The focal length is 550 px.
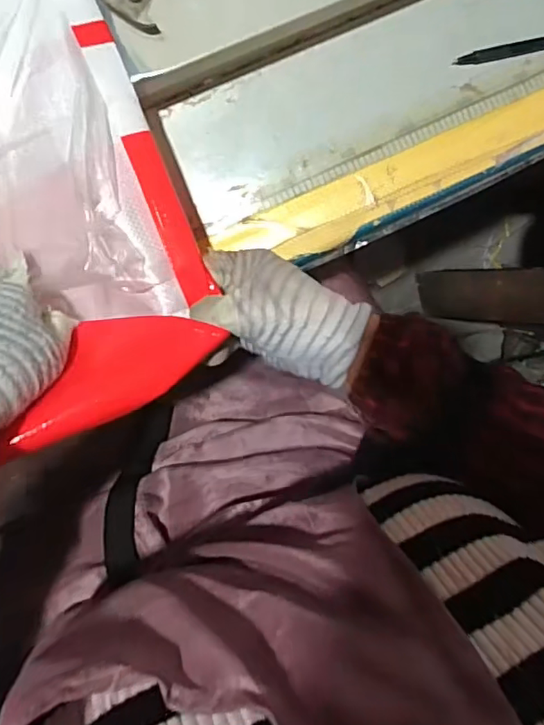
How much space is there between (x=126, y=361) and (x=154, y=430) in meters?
0.21

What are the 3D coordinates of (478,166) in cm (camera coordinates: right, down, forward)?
(16.2, -15.3, 39.7)

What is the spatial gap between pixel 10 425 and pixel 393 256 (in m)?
0.92

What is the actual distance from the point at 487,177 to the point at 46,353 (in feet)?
1.10

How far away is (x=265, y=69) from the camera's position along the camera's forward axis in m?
0.39

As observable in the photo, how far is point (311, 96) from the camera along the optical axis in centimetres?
39.3

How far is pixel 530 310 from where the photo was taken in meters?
0.82

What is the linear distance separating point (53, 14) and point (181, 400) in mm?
345

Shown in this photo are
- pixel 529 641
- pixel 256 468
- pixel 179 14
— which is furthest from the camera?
pixel 256 468

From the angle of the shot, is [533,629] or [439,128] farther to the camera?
[439,128]

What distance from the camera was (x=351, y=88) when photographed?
39.1cm

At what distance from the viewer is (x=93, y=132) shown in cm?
34.1

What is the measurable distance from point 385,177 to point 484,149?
8.3 centimetres

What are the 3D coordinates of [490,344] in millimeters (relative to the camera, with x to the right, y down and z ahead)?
(508, -43, 1232)

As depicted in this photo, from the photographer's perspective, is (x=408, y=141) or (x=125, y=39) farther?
(x=408, y=141)

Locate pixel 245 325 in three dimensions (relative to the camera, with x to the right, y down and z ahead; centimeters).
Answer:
(-1.5, -2.4, 34.1)

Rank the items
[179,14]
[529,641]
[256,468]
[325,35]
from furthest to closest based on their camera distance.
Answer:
[256,468]
[325,35]
[179,14]
[529,641]

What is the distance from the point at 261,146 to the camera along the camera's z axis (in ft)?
1.32

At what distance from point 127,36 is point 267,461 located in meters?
0.33

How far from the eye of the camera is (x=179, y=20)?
1.104 feet

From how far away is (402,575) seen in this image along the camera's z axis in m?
0.25

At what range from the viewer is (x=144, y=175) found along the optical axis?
0.35 metres

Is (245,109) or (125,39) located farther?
(245,109)
